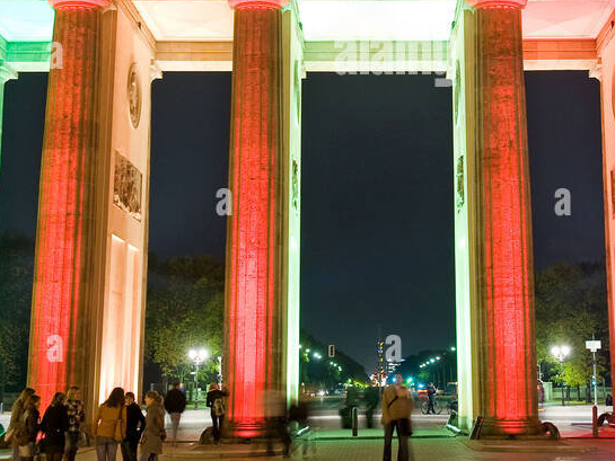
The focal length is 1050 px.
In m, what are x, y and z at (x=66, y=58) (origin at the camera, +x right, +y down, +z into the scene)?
(-6.87, -4.94, 30.35)

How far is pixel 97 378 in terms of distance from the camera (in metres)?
29.9

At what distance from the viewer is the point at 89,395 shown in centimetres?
2923

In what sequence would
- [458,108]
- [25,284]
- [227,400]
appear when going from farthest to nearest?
[25,284] > [458,108] > [227,400]

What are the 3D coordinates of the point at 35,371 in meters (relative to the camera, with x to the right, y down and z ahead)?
(-7.00, 3.58, 28.60)

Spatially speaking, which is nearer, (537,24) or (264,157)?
(264,157)

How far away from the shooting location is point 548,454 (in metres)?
25.1

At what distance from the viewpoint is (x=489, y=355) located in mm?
28783

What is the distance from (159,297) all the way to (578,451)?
178 feet

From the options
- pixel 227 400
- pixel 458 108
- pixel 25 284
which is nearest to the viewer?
pixel 227 400

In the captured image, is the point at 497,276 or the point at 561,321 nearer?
the point at 497,276

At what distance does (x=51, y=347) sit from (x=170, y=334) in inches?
1794

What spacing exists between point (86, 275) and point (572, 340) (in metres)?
51.5

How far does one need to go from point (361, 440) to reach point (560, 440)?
25.6ft

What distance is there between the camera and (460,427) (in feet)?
111

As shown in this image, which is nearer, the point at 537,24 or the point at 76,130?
the point at 76,130

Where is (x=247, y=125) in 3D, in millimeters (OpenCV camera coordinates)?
(-1691, -2986, 30005)

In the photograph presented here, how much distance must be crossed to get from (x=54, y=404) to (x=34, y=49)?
22.6 meters

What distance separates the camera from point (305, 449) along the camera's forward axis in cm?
2940

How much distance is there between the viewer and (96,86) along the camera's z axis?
3058 centimetres

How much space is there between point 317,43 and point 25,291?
38303 mm

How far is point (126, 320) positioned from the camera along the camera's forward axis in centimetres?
3522

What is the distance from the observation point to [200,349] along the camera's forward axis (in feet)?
229
